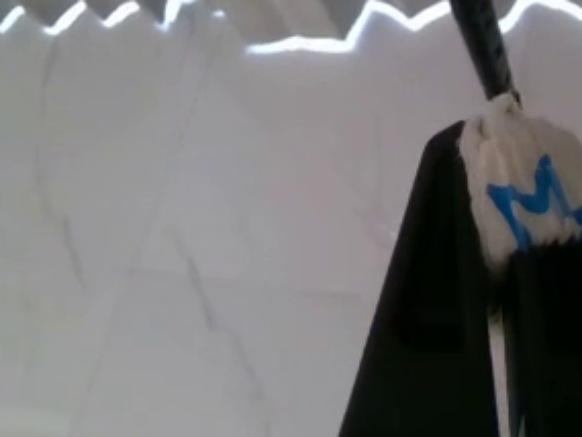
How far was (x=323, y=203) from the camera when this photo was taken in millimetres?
1375

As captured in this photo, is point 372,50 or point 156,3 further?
point 156,3

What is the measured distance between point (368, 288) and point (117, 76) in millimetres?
893

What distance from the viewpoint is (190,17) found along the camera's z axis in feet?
5.625

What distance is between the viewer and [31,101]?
1839 millimetres

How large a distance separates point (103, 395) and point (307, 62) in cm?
80.7

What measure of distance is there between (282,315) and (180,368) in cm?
22.4

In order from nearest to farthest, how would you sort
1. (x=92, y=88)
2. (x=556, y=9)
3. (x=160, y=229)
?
(x=556, y=9), (x=160, y=229), (x=92, y=88)

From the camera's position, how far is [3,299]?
1629mm

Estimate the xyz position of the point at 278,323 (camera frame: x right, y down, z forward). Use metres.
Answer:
(-0.016, 0.199, 1.322)

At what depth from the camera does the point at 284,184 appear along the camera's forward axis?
4.695ft

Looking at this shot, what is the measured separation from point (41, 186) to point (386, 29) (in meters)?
0.898

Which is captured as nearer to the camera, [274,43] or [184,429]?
[184,429]

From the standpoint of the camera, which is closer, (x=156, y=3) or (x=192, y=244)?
(x=192, y=244)

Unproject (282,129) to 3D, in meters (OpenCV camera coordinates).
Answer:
(-0.013, -0.196, 1.479)

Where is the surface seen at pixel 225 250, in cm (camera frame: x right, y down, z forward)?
(-12.6, 6.3, 143.6)

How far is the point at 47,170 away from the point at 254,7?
25.02 inches

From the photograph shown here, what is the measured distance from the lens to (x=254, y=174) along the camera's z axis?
4.836 feet

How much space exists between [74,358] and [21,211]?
421 mm

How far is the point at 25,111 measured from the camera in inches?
72.09

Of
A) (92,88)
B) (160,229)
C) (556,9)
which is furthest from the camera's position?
(92,88)

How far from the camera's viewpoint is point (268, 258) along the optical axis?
138.5 centimetres

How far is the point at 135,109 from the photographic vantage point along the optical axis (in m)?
1.681
